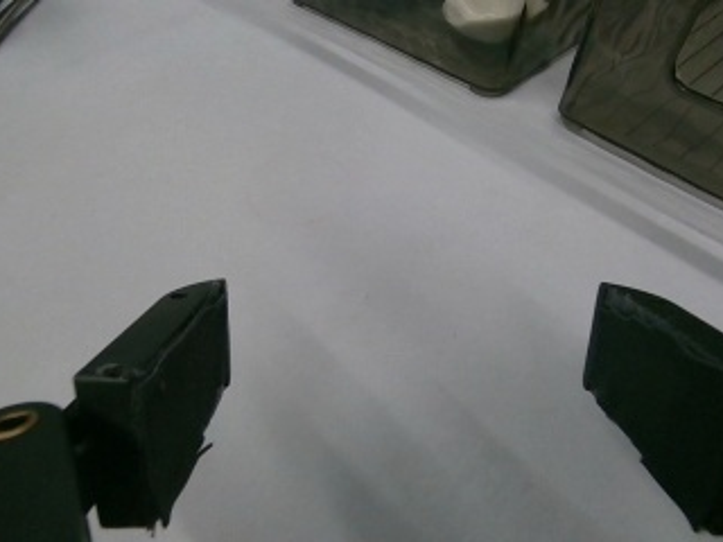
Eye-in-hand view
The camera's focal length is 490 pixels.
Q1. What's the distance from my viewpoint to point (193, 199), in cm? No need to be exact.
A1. 18cm

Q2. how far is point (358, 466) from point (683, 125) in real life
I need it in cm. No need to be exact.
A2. 15cm

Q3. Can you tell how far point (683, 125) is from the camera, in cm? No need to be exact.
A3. 16cm

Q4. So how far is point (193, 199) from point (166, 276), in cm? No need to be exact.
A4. 4cm

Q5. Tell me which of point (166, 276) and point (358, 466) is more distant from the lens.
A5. Point (166, 276)

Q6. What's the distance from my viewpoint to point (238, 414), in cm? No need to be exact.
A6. 13cm

